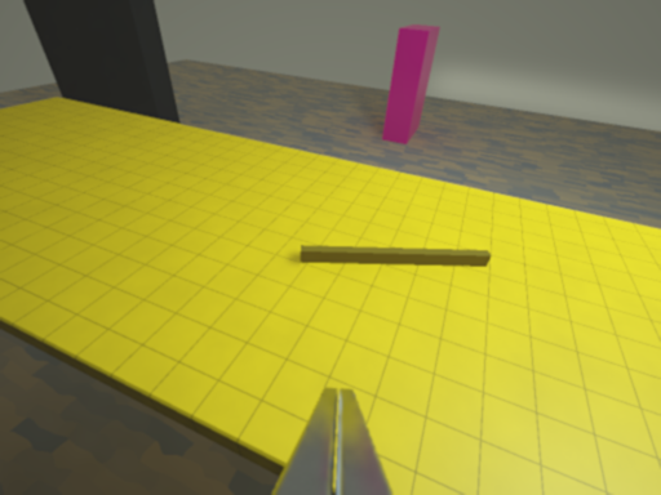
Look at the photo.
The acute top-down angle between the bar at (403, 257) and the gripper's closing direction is 5 deg.
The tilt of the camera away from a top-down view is 52 deg.
